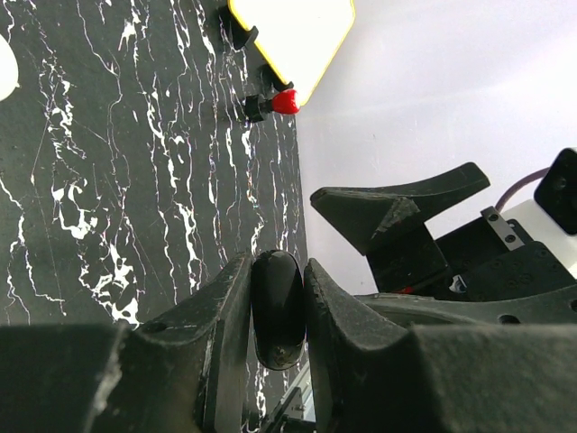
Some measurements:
How far does the camera sit from the surface at (508, 263) (centimetres)? -> 20.5
Which object lies further away from the lens, the surface at (293, 92) or the surface at (130, 248)? -> surface at (293, 92)
Depth estimate for the surface at (471, 120), please. In centimetres, please. -> 66.2
